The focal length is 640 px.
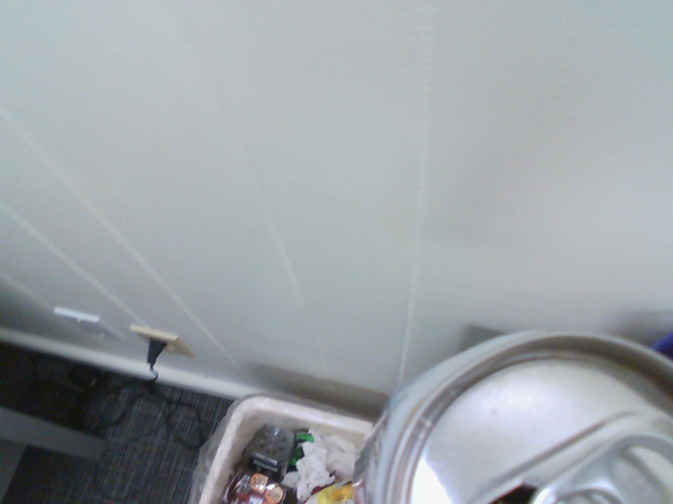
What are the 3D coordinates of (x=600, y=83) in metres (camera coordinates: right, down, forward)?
(0.119, -0.074, 0.291)

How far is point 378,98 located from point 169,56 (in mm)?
116

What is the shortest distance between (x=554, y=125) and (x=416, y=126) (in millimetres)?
70

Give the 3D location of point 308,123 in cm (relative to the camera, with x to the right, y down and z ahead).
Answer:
(-1.7, -7.0, 36.3)

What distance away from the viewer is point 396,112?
338mm

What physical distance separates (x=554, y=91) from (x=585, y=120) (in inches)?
0.93

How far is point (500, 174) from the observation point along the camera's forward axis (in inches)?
14.12

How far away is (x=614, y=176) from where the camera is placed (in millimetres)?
338

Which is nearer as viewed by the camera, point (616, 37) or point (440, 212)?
point (616, 37)

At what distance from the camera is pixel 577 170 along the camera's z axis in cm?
34.1

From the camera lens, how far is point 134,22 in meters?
0.333

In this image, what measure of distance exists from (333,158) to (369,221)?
0.220 ft

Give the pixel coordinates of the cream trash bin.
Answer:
(237, 421)

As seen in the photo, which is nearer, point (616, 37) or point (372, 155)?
point (616, 37)

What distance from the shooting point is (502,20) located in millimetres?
276

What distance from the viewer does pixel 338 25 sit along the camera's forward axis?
0.299m

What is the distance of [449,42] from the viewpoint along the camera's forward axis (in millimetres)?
292
